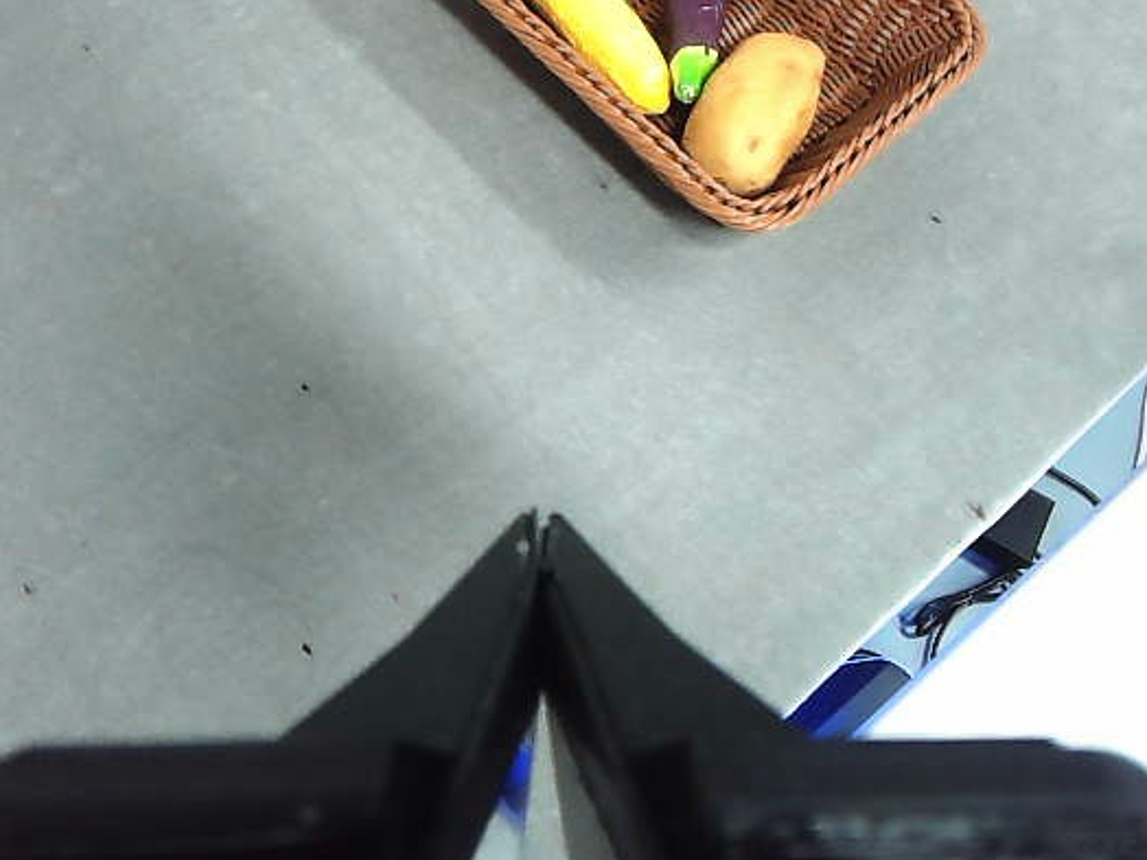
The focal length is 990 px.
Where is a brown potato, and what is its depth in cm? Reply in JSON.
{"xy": [754, 114], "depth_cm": 49.1}
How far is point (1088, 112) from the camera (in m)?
0.585
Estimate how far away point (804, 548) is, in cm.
46.9
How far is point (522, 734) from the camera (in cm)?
10.3
